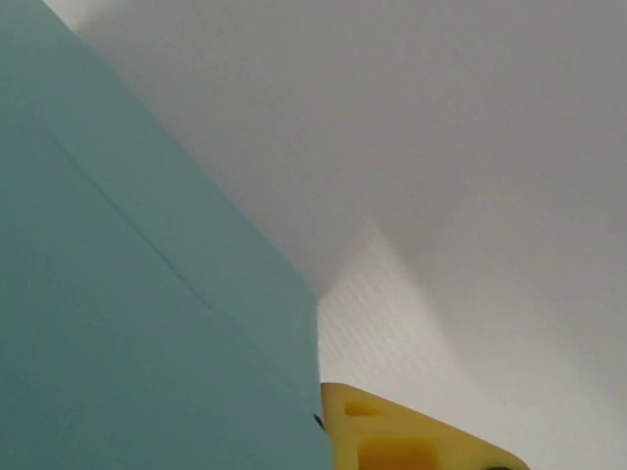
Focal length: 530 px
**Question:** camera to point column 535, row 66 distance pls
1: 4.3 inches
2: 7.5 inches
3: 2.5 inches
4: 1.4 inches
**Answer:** 2

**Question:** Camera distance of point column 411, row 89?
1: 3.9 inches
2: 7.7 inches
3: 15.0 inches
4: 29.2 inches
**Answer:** 2

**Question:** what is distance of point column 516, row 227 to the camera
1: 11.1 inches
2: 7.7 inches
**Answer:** 2

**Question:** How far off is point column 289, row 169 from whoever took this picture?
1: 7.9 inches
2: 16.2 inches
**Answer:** 1

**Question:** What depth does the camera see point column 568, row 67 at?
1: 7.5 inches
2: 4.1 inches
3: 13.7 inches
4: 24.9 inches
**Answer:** 1

